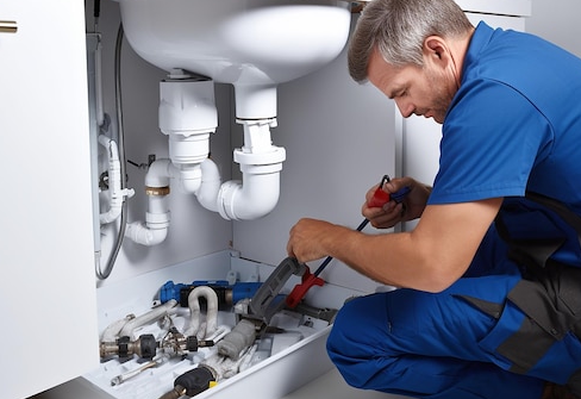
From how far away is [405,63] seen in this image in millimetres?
1090

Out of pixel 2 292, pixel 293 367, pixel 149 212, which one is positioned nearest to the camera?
pixel 2 292

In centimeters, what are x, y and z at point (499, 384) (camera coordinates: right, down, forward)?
(36, 32, 120)

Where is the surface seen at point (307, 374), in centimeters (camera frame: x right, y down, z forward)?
(4, 36, 144)

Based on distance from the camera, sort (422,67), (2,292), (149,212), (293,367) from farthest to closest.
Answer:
(149,212), (293,367), (422,67), (2,292)

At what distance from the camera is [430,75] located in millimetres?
1109

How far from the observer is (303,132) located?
1726 mm

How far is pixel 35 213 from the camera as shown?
91 centimetres

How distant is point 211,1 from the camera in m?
1.20

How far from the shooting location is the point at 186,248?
1867 mm

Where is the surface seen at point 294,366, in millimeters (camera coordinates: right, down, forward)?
(8, 330, 1402)

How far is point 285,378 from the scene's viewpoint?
139 centimetres

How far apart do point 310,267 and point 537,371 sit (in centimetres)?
71

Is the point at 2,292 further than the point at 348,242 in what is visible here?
No

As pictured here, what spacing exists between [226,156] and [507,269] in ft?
3.01

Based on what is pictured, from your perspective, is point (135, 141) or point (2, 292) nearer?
point (2, 292)

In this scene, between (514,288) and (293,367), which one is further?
(293,367)

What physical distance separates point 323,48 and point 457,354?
607mm

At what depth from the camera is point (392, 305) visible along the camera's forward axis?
4.13 ft

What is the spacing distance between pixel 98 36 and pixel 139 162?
1.09 ft

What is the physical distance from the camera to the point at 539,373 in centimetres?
114

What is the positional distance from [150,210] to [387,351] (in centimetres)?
70

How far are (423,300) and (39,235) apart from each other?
64 cm
